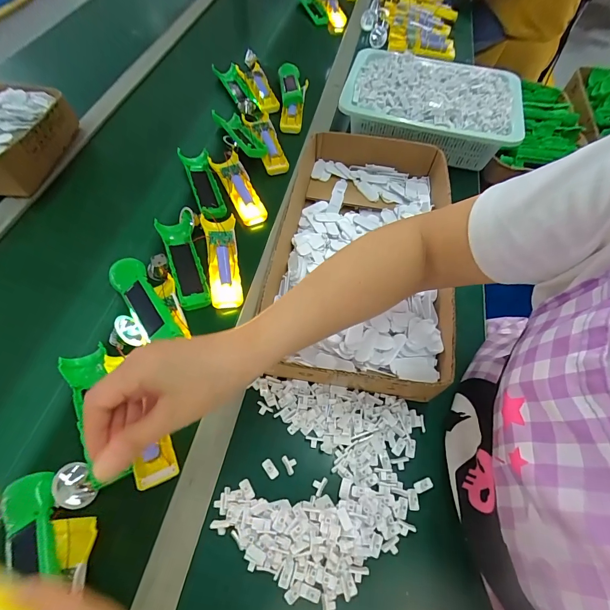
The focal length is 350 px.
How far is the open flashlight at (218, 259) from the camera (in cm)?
51.7
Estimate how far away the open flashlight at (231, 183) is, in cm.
59.4
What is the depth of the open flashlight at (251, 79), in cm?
72.5
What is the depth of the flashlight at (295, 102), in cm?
71.3
